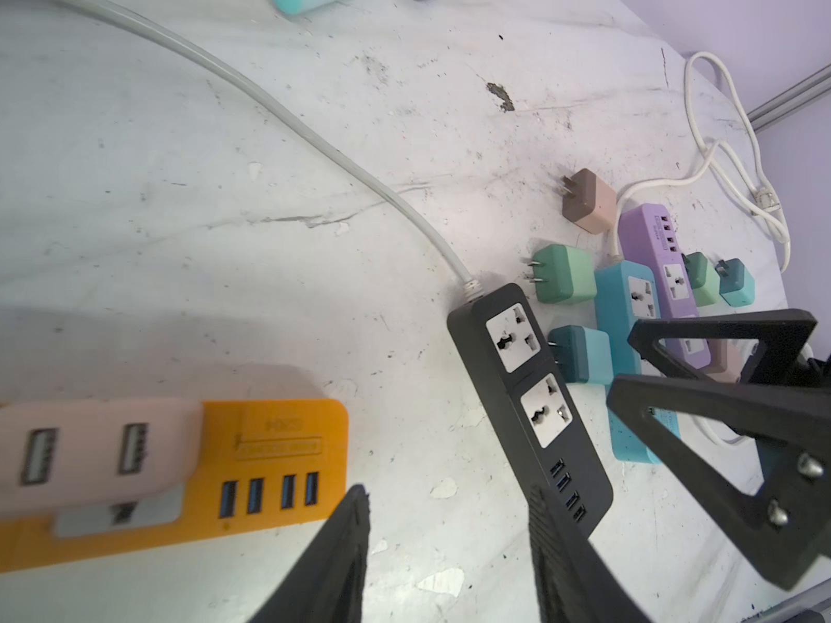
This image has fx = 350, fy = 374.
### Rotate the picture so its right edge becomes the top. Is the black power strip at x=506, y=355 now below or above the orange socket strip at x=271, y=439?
above

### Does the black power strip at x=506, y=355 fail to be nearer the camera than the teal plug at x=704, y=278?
no

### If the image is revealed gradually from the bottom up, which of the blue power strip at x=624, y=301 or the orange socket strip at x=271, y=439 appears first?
the orange socket strip

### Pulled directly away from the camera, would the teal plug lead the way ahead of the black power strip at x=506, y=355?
yes

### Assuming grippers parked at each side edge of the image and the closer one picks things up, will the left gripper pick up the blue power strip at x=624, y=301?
no

